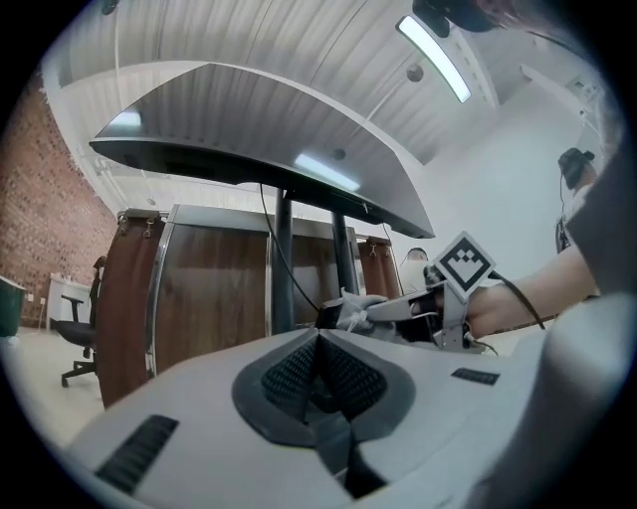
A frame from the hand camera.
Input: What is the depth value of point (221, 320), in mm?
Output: 378
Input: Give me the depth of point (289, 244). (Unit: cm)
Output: 37.7
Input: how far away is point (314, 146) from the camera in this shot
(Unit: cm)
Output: 40.6
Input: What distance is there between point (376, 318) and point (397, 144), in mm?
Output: 2738
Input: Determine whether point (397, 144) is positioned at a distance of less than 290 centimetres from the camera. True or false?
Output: true
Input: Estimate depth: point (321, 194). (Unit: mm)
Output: 380
